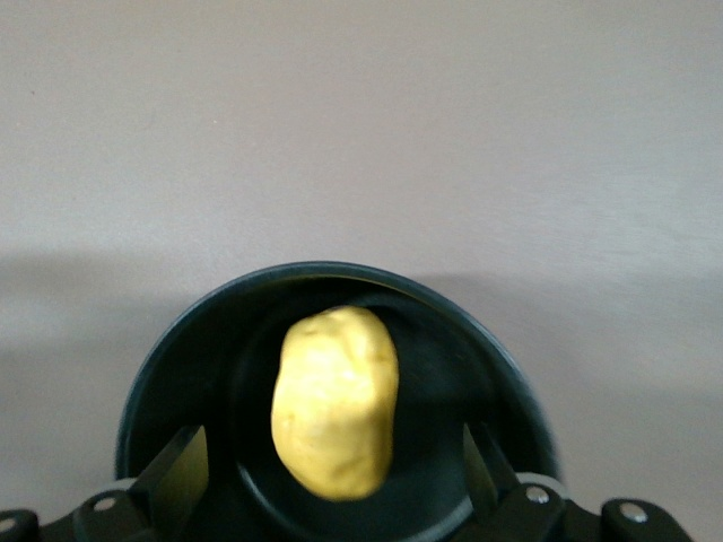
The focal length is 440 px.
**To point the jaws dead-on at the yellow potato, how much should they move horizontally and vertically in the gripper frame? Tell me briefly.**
You'd go 0.0 in left and 0.4 in up.

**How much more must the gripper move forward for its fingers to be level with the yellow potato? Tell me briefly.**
The yellow potato is 0.5 in ahead.

